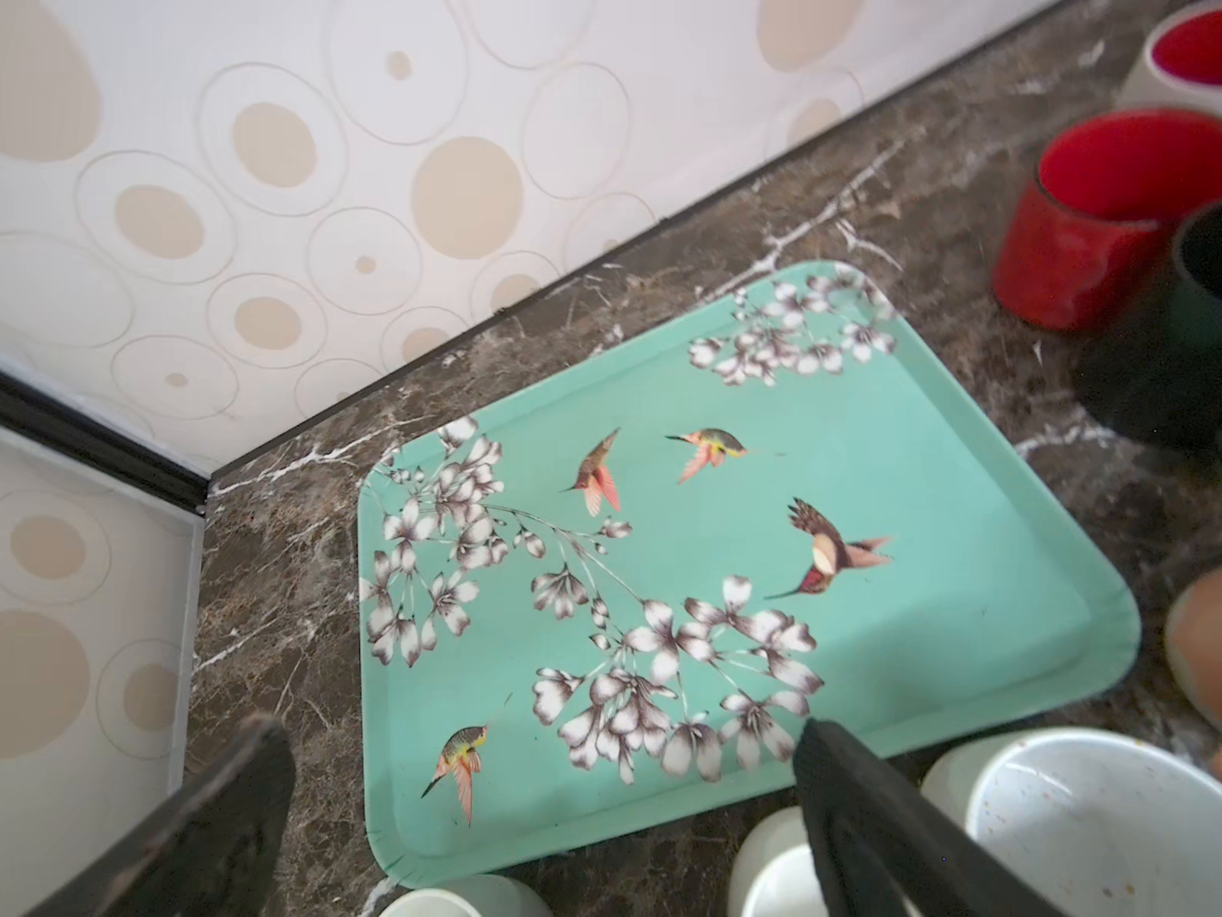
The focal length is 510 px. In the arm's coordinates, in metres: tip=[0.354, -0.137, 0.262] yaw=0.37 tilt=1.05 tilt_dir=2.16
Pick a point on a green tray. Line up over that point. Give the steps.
Green tray: at (932, 491)
Spot straight below the gripper: (691, 782)
Error right in the picture ~ 0.167 m
Error up in the picture ~ 0.142 m
Picture right, in the arm's axes = (cos(yaw), sin(yaw)) = (cos(0.37), sin(0.37)) = (0.932, 0.362)
Picture up, in the arm's axes = (-sin(yaw), cos(yaw)) = (-0.362, 0.932)
Move = error right * picture right + error up * picture up = 0.167 * (0.932, 0.362) + 0.142 * (-0.362, 0.932) = (0.104, 0.193) m
New position = tip + move = (0.354, -0.137) + (0.104, 0.193) = (0.458, 0.056) m
Distance to move = sqrt(0.104**2 + 0.193**2) = 0.219 m
Already lined up (within 0.02 m)? 0.219 >= 0.02, so no
